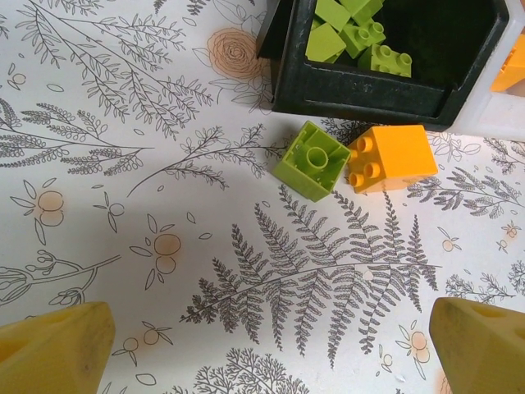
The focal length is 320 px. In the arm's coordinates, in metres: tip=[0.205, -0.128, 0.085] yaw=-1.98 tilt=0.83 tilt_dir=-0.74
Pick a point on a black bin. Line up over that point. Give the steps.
Black bin: at (362, 91)
Where the gripper would land: (222, 310)
Offset right in the image ≈ 0.067 m
Offset up in the image ≈ 0.114 m
Image right, in the arm's axes = (cos(yaw), sin(yaw)) = (cos(-1.98), sin(-1.98)) = (-0.398, -0.917)
Image up, in the arm's axes = (-sin(yaw), cos(yaw)) = (0.917, -0.398)
Move = offset right * image right + offset up * image up = 0.067 * (-0.398, -0.917) + 0.114 * (0.917, -0.398) = (0.078, -0.107) m
Goal = tip + move = (0.205, -0.128) + (0.078, -0.107) = (0.283, -0.235) m
Length of the move = sqrt(0.078^2 + (-0.107)^2) = 0.132 m
Already lined up (within 0.02 m)? 0.132 >= 0.02, so no
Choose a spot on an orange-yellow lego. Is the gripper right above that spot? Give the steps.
Orange-yellow lego: at (390, 158)
Where the gripper would land: (222, 310)
Offset right in the image ≈ 0.086 m
Offset up in the image ≈ 0.079 m
Image right, in the arm's axes = (cos(yaw), sin(yaw)) = (cos(-1.98), sin(-1.98)) = (-0.398, -0.917)
Image up, in the arm's axes = (-sin(yaw), cos(yaw)) = (0.917, -0.398)
Move = offset right * image right + offset up * image up = 0.086 * (-0.398, -0.917) + 0.079 * (0.917, -0.398) = (0.038, -0.110) m
Goal = tip + move = (0.205, -0.128) + (0.038, -0.110) = (0.243, -0.238) m
Length of the move = sqrt(0.038^2 + (-0.110)^2) = 0.116 m
Lined up (within 0.02 m)? 0.116 >= 0.02, so no
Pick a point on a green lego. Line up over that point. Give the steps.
Green lego: at (312, 159)
Where the gripper would land: (222, 310)
Offset right in the image ≈ 0.047 m
Offset up in the image ≈ 0.080 m
Image right, in the arm's axes = (cos(yaw), sin(yaw)) = (cos(-1.98), sin(-1.98)) = (-0.398, -0.917)
Image up, in the arm's axes = (-sin(yaw), cos(yaw)) = (0.917, -0.398)
Move = offset right * image right + offset up * image up = 0.047 * (-0.398, -0.917) + 0.080 * (0.917, -0.398) = (0.055, -0.075) m
Goal = tip + move = (0.205, -0.128) + (0.055, -0.075) = (0.260, -0.203) m
Length of the move = sqrt(0.055^2 + (-0.075)^2) = 0.093 m
Already lined up (within 0.02 m)? 0.093 >= 0.02, so no
